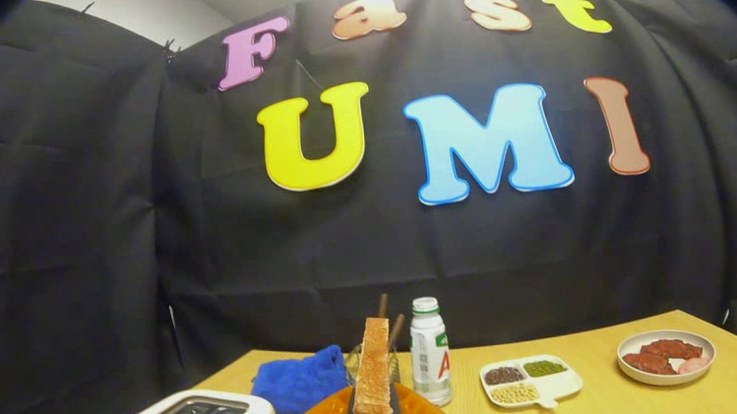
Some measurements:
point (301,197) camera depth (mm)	802
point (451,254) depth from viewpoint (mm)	685
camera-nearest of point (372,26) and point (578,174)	point (578,174)
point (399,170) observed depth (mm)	745
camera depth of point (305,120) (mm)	832
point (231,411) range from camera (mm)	214
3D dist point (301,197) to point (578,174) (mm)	668
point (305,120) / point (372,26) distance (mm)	400
